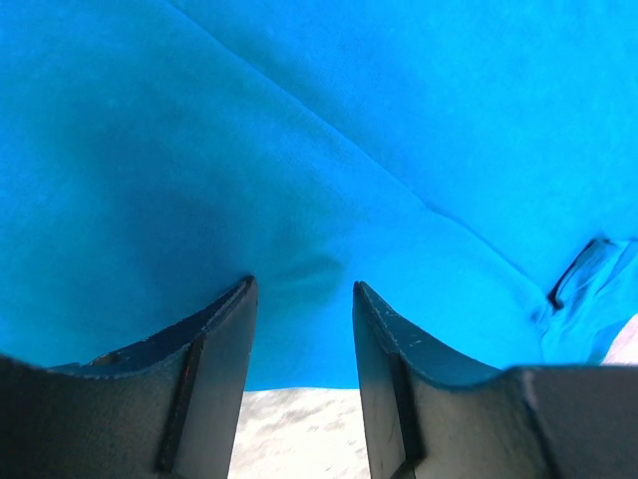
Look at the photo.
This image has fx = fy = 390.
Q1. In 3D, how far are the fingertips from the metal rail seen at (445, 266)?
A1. I can't find the metal rail in this picture.

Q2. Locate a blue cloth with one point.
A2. (300, 181)

